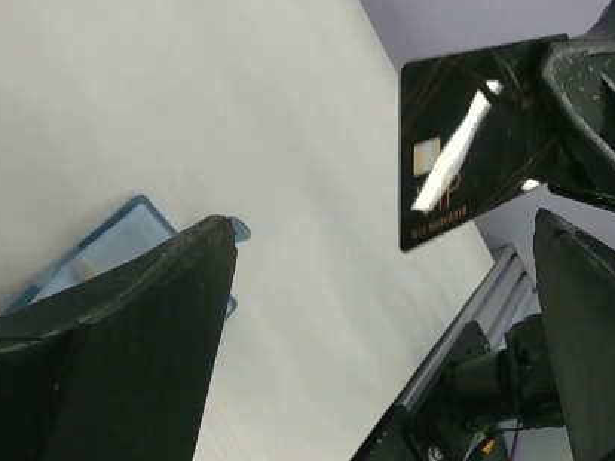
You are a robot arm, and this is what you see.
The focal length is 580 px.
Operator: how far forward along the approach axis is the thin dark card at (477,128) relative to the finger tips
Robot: 1.5 inches.
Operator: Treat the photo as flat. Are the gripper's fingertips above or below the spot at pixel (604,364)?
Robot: Above.
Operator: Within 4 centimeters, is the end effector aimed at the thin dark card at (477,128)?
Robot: Yes.
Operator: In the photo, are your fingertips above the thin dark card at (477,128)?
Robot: No.
